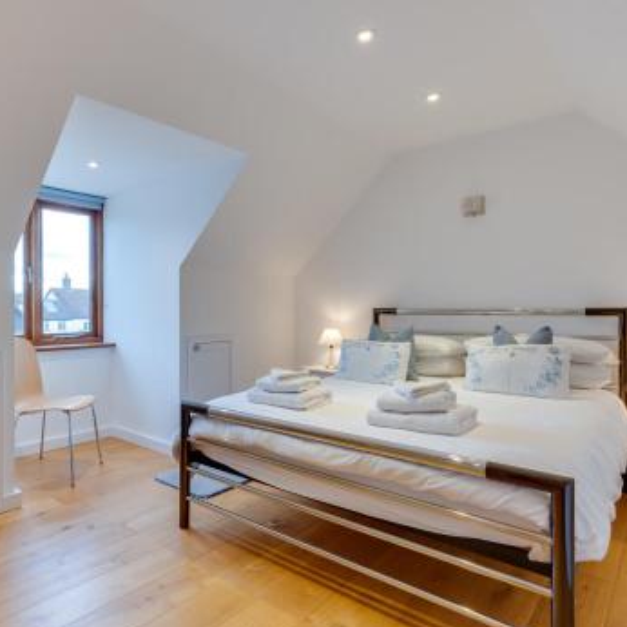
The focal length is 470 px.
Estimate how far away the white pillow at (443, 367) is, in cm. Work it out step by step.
Opposite edges: (414, 367), (465, 367)
True span ≈ 35.9 cm
Span in the image = 465 - 414 = 51 px
Distance from the camera = focal length · true span / span in the image = 470 · 35.9 / 51 = 330.8 cm
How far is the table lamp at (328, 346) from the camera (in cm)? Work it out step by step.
Opposite edges: (333, 327), (324, 368)
True span ≈ 36.5 cm
Span in the image = √((333 - 324)² + (368 - 327)²) = 42 px
Distance from the camera = focal length · true span / span in the image = 470 · 36.5 / 42 = 408.5 cm
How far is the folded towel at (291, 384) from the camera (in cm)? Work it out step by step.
Opposite edges: (254, 384), (320, 383)
True span ≈ 34.3 cm
Span in the image = √((320 - 254)² + (384 - 383)²) = 66 px
Distance from the camera = focal length · true span / span in the image = 470 · 34.3 / 66 = 244.3 cm
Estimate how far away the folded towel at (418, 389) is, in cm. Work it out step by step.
Opposite edges: (393, 390), (451, 387)
True span ≈ 26.2 cm
Span in the image = √((451 - 393)² + (390 - 387)²) = 58 px
Distance from the camera = focal length · true span / span in the image = 470 · 26.2 / 58 = 212.3 cm
